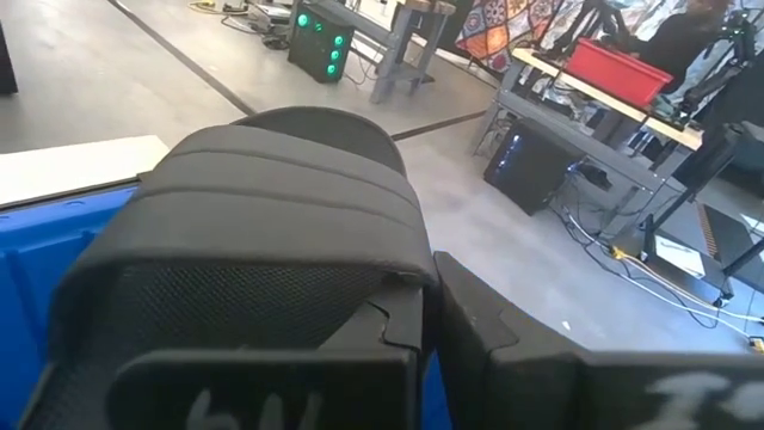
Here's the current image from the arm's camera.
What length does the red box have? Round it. 0.5 m
